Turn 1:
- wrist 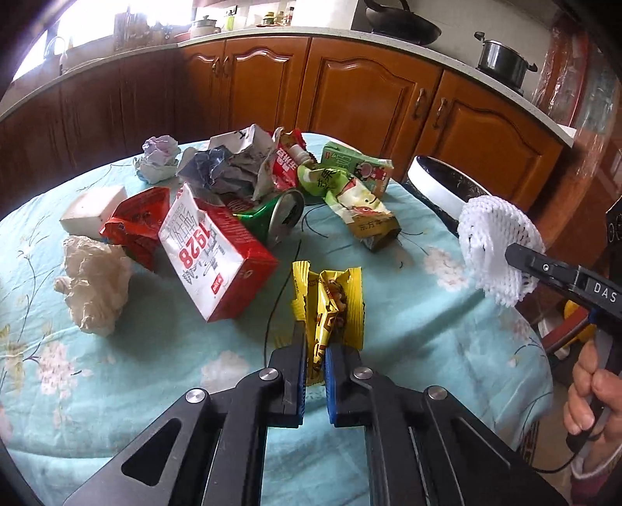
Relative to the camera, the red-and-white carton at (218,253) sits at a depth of 13 cm.
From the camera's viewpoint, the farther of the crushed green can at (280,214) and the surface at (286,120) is the surface at (286,120).
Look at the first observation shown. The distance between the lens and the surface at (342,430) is 11 cm.
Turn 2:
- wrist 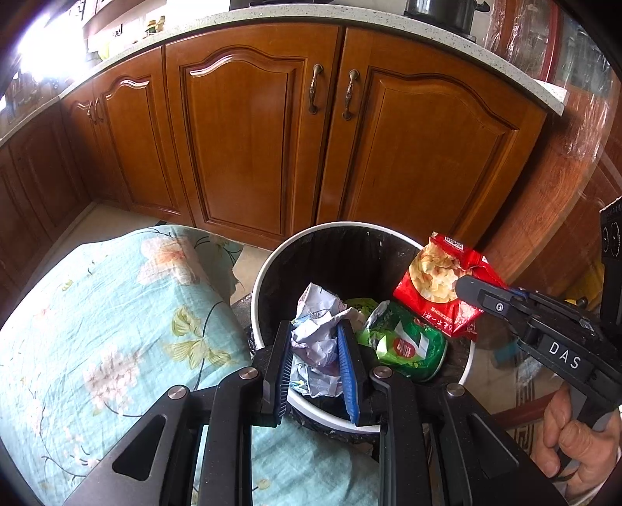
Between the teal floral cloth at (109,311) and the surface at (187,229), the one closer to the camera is the teal floral cloth at (109,311).
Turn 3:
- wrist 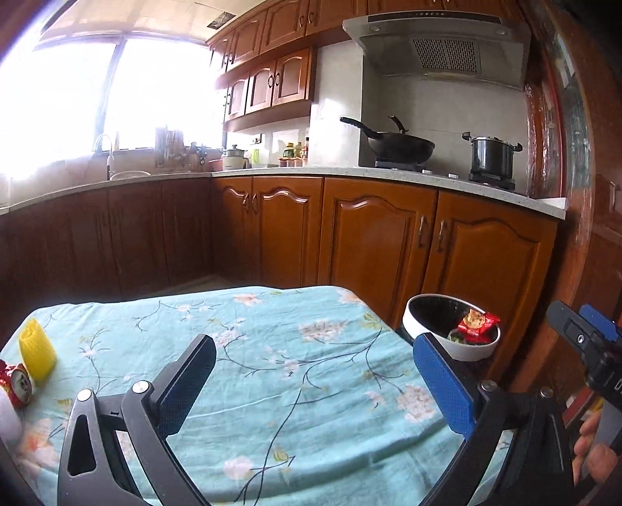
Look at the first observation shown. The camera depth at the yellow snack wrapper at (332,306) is 11 cm.
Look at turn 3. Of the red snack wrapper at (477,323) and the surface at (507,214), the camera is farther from the surface at (507,214).
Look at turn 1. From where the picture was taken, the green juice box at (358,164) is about 26 cm away.
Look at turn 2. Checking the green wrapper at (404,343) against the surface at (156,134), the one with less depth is the green wrapper at (404,343).
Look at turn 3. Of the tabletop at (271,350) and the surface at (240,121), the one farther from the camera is the surface at (240,121).
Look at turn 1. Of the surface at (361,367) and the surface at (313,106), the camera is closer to the surface at (361,367).
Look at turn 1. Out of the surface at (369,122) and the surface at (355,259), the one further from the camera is the surface at (369,122).
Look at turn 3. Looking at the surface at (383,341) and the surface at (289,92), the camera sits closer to the surface at (383,341).
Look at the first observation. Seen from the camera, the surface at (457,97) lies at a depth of 50 cm.
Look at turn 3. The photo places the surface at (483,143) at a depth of 74 cm.
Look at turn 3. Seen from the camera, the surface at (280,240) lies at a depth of 118 cm.
